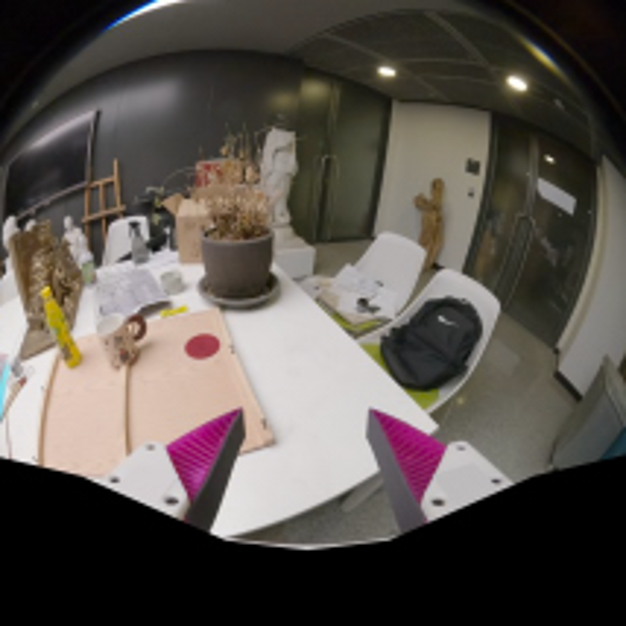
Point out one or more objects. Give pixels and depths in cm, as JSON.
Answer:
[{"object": "small red disc", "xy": [203, 346], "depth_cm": 58.4}, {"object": "tan mat", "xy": [141, 402], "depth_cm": 41.7}, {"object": "black backpack", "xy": [434, 343], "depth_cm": 94.1}, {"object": "long white table", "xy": [308, 367], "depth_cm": 58.0}]

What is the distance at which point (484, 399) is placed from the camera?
1.521m

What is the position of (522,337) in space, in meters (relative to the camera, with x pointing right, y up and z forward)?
(2.552, -0.285, 2.298)

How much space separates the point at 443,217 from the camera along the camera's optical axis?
321.9cm

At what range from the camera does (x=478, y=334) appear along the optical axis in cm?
91.9

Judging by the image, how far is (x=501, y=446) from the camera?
45.31 inches

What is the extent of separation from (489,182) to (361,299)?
2853mm

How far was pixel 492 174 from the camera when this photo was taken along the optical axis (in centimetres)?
229.1

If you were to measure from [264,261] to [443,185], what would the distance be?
10.594 ft

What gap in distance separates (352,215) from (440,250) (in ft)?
4.876

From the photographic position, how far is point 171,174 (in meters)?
1.979

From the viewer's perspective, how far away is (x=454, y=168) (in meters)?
2.746

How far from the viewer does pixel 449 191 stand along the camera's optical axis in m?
2.981

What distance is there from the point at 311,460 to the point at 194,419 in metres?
0.229

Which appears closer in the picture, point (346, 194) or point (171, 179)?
point (171, 179)

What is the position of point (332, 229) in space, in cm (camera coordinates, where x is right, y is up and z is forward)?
(29.7, 128.8, 380.7)

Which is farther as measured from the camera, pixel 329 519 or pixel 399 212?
pixel 399 212

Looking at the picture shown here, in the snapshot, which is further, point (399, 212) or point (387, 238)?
point (399, 212)
